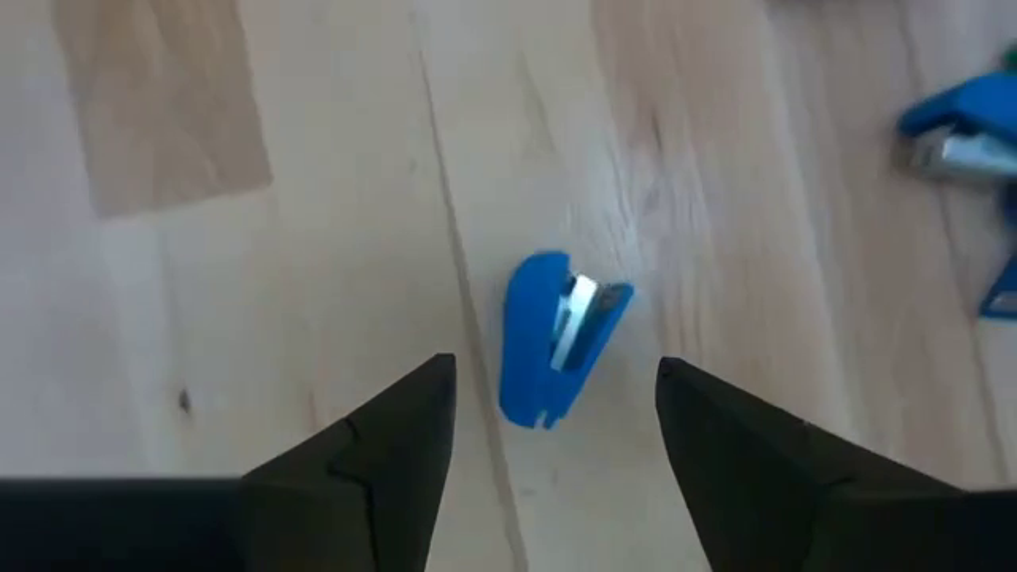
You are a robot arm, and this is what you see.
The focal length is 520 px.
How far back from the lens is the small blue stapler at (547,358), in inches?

It's about 4.5 in away.

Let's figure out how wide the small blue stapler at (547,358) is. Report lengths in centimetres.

I'd say 2.3 cm.

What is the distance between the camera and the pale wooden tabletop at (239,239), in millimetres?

Roughly 131 mm from the viewpoint.

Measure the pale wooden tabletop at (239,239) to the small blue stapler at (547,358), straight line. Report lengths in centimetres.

About 8.4 cm, straight-line.

